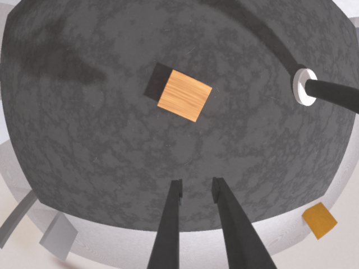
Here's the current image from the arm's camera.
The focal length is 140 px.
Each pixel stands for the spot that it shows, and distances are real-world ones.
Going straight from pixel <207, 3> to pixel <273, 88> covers 22 cm.
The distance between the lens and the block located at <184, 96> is 21 cm.
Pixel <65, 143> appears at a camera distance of 28 cm.
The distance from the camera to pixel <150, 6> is 18 cm.
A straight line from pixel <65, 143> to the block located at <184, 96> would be 32 cm long.
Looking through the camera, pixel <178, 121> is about 26 cm away.
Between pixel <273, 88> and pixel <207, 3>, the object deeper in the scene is pixel <273, 88>.
